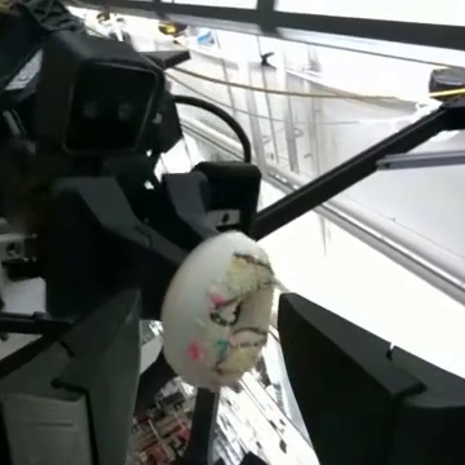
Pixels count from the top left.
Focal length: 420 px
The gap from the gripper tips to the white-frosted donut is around 3 centimetres.
